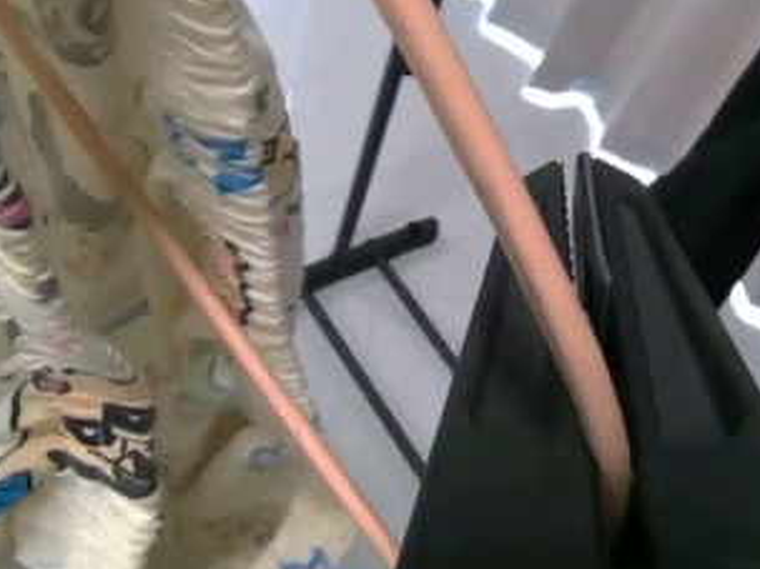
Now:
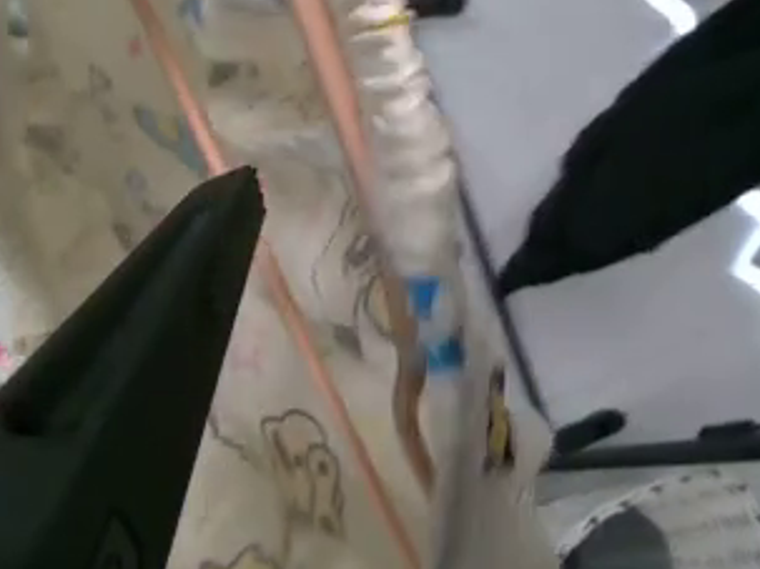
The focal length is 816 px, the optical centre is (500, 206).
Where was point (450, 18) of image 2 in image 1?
[426, 247]
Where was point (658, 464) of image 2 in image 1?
out of view
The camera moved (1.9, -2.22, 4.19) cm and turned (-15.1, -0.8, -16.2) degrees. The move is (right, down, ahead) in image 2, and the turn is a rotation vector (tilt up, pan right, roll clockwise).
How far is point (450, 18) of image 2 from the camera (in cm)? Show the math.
Same point in image 1: (426, 247)
Lens distortion: small
With the camera's turn undone = (426, 247) rotated by (15.1, 0.8, 16.2) degrees = (458, 11)
Shift in x = 458 - 450 = 8 px, too small to triangulate
Depth ~ 131.7 cm
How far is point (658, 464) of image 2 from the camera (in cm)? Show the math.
Same point in image 1: out of view, so can't triangulate
Depth ~ 83.5 cm
